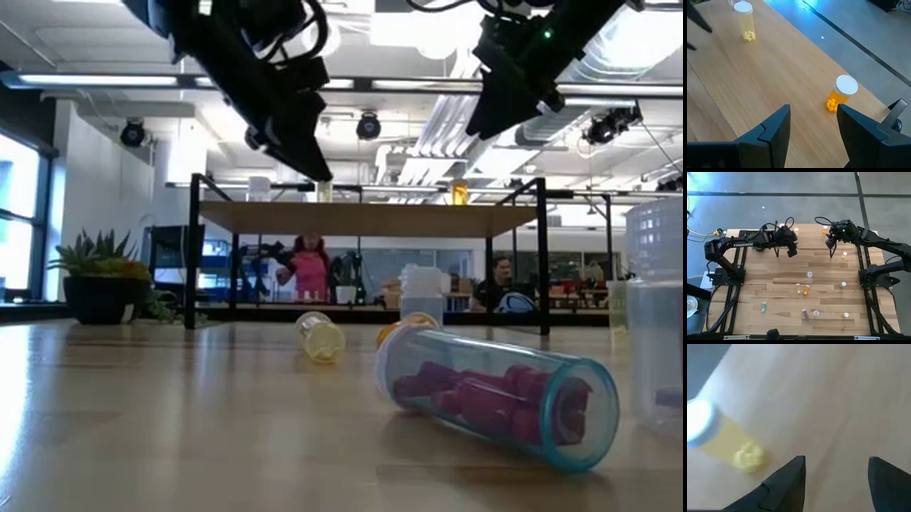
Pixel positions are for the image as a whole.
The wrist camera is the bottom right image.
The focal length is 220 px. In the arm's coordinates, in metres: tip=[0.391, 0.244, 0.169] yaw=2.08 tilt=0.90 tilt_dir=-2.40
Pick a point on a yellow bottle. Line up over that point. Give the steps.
Yellow bottle: pixel (709, 437)
Where the gripper would land: (853, 486)
Error right in the image ≈ -0.064 m
Error up in the image ≈ 0.015 m
Image right, in the arm's axes = (cos(yaw), sin(yaw)) = (cos(2.08), sin(2.08)) = (-0.487, 0.873)
Image up, in the arm's axes = (-sin(yaw), cos(yaw)) = (-0.873, -0.487)
Move = error right × image right + error up × image up = -0.064 × (-0.487, 0.873) + 0.015 × (-0.873, -0.487) = (0.018, -0.063) m
New position = tip + move = (0.391, 0.244) + (0.018, -0.063) = (0.409, 0.181) m
Length of the move = √(0.018² + (-0.063)²) = 0.066 m
Lined up to begin with (within 0.02 m)? 0.066 ≥ 0.02, so no
